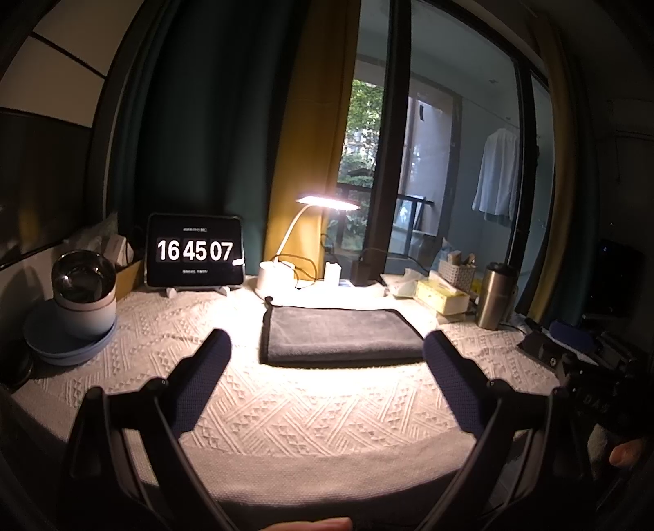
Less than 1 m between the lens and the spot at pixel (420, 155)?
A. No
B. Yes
A. No
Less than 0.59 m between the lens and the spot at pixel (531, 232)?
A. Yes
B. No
B. No
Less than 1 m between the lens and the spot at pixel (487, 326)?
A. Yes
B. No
A. Yes
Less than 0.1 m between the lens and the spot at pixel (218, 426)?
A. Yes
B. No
B. No
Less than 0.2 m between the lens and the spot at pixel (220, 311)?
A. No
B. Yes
A. No
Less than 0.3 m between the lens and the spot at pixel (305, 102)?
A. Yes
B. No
B. No
